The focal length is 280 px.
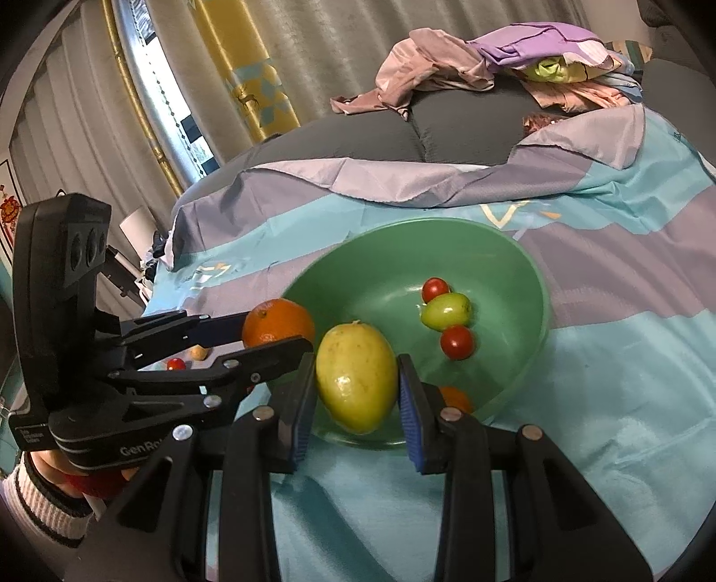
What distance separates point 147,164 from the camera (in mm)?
946

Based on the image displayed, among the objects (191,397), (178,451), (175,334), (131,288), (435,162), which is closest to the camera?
(178,451)

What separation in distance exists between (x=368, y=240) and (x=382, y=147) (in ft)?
1.15

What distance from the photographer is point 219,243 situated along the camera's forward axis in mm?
678

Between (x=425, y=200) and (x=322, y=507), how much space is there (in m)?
0.40

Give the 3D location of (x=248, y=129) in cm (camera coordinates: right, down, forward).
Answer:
(-46.3, -68.2, 92.9)

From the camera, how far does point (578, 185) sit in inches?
11.88

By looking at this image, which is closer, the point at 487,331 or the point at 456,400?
the point at 456,400

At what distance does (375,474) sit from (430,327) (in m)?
0.13

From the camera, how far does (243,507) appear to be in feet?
0.14

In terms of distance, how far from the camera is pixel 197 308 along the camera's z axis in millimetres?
414

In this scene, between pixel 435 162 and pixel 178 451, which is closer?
pixel 178 451

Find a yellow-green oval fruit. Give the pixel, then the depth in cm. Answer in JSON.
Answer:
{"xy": [357, 378], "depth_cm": 9.4}

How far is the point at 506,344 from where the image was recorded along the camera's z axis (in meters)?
0.19

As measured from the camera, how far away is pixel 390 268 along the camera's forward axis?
0.28 metres

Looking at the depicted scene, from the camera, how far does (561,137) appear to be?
314 millimetres

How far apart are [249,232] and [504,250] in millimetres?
607

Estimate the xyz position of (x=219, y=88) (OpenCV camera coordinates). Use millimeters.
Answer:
(-576, -843, 789)
